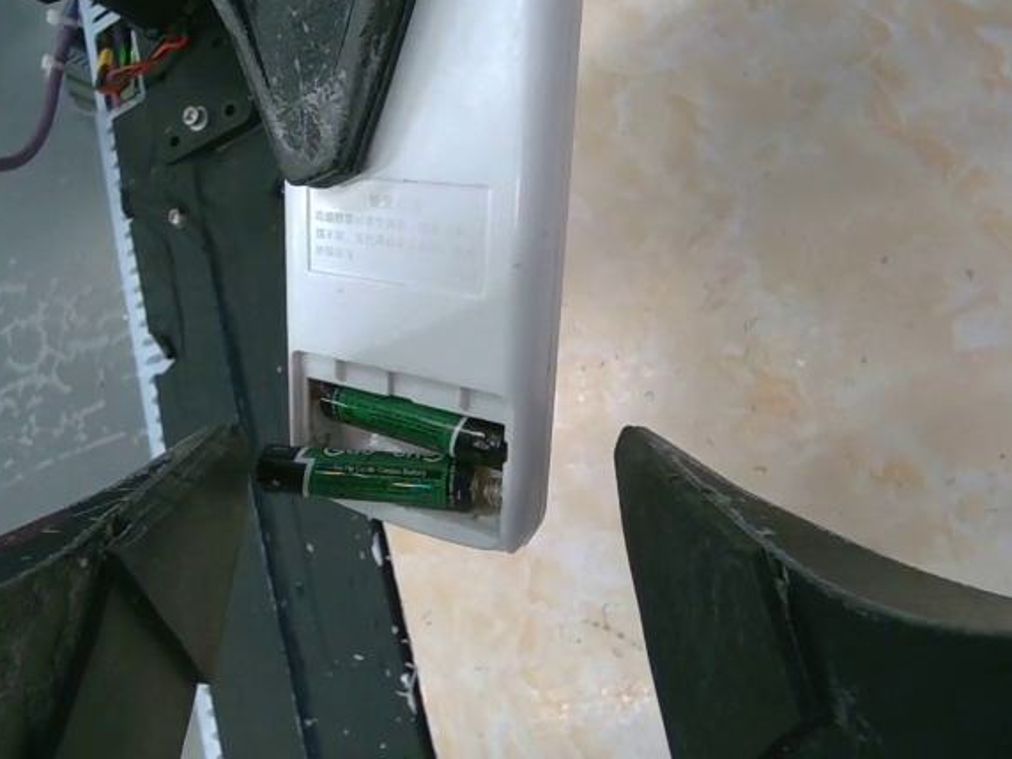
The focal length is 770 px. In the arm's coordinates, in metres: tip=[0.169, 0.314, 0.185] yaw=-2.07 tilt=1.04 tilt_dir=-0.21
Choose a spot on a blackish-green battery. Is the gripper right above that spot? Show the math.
Blackish-green battery: pixel (448, 432)
Going straight down, the gripper lands at: (425, 444)
Error right in the picture ≈ 0.009 m
Error up in the picture ≈ 0.003 m
Picture right, in the arm's axes = (cos(yaw), sin(yaw)) = (cos(-2.07), sin(-2.07)) = (-0.479, -0.878)
Picture up, in the arm's axes = (-sin(yaw), cos(yaw)) = (0.878, -0.479)
Move = error right × picture right + error up × picture up = 0.009 × (-0.479, -0.878) + 0.003 × (0.878, -0.479) = (-0.002, -0.009) m
Goal = tip + move = (0.169, 0.314) + (-0.002, -0.009) = (0.167, 0.305) m
Distance to move = √((-0.002)² + (-0.009)²) = 0.009 m
Lined up (within 0.02 m)? 0.009 < 0.02, so yes
